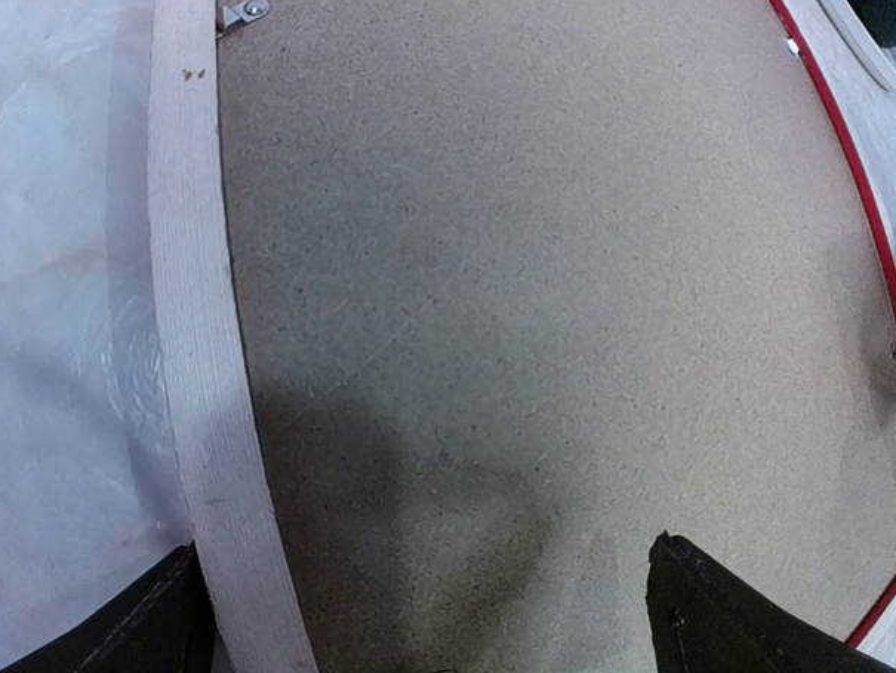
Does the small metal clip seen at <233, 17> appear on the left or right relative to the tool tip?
I'd say left.
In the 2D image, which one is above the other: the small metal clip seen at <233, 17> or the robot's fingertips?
The small metal clip seen at <233, 17> appears above the robot's fingertips in the 2D image.
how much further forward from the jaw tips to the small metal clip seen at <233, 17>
0.085 meters from the fingertips.
